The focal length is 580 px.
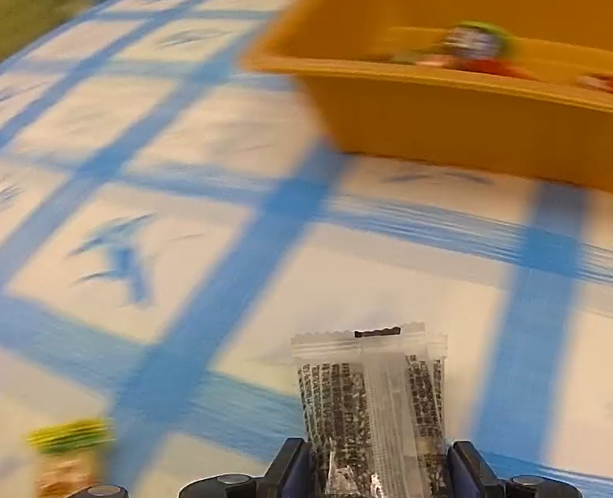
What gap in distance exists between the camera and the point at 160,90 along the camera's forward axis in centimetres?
38.0

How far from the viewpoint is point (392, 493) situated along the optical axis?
12.4 cm

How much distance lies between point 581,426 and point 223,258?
154 millimetres

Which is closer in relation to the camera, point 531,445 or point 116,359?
point 531,445

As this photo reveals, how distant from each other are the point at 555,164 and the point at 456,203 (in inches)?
2.00

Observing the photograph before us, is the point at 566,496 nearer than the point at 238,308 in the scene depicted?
Yes

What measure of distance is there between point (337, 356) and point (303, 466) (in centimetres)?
4.1

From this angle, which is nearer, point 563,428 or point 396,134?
point 563,428

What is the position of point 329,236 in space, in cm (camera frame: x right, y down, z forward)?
(1.0, -0.5, 25.0)

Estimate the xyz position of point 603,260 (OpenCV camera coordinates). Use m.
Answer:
(0.122, 0.003, 0.222)

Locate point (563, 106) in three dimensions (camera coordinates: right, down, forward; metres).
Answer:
(0.102, -0.060, 0.218)

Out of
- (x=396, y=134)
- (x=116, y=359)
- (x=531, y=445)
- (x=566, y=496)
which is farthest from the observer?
(x=396, y=134)

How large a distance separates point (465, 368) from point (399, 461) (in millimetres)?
71

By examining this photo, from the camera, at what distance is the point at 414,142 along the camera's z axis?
0.272 meters

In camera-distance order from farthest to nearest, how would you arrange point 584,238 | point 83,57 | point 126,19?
point 126,19
point 83,57
point 584,238

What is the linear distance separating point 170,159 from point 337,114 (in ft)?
0.319

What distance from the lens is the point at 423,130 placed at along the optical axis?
263 millimetres

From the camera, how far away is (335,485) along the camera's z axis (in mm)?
127

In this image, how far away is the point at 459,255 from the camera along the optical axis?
0.233 meters

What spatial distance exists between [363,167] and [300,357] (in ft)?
0.488

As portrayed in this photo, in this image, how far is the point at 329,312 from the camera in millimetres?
217

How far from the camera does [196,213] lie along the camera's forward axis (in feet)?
0.890

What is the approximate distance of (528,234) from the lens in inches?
9.39
